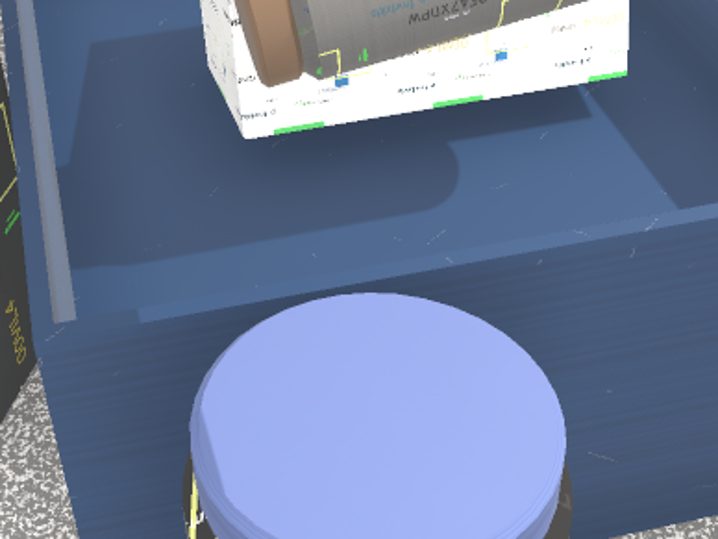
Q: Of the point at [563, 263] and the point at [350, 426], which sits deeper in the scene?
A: point at [563, 263]
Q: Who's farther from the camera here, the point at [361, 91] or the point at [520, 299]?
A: point at [361, 91]
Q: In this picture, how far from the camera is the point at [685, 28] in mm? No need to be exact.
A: 574
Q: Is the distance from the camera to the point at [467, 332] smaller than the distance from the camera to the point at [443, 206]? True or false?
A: true
